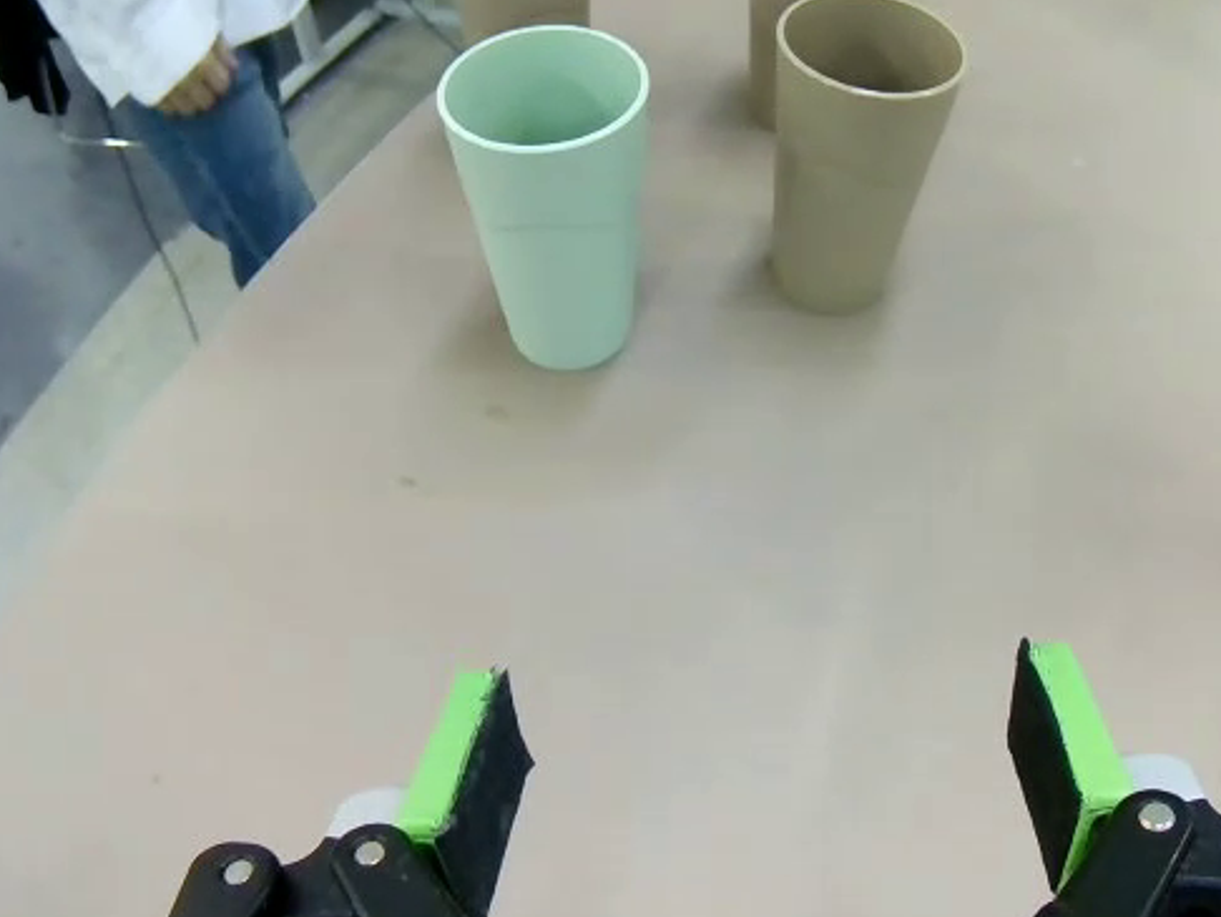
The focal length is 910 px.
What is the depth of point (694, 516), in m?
0.431
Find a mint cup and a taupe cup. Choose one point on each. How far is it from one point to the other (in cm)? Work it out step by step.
Mint cup: at (546, 104), depth: about 41.3 cm
Taupe cup: at (868, 66), depth: about 44.0 cm
Difference in the image plane: about 16.3 cm
Depth difference = 44.0 - 41.3 = 2.7 cm
Straight-line distance = sqrt(difference in the image plane^2 + depth difference^2) = sqrt(16.3^2 + 2.7^2) = 16.5 cm
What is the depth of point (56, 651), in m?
0.380
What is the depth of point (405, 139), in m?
0.583
